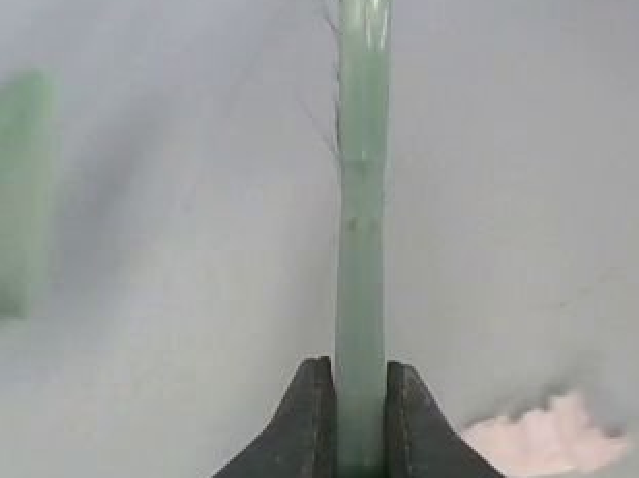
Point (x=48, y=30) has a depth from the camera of 74 cm.
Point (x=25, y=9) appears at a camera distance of 76 cm.
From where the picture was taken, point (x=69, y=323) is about 60 cm away.
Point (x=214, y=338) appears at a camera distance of 58 cm.
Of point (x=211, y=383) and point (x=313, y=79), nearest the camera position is point (x=211, y=383).
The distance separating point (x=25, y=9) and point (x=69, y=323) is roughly 33 cm.
